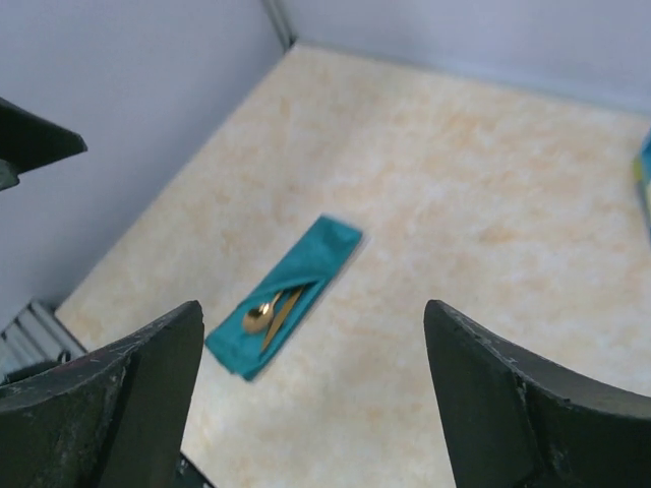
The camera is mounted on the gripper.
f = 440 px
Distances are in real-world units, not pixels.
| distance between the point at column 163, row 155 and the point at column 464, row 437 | 856 millimeters |
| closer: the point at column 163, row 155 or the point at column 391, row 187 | the point at column 391, row 187 |
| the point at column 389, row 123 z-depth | 732 millimeters |
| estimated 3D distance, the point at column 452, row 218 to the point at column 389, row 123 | 218 millimeters |
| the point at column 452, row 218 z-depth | 607 millimeters |
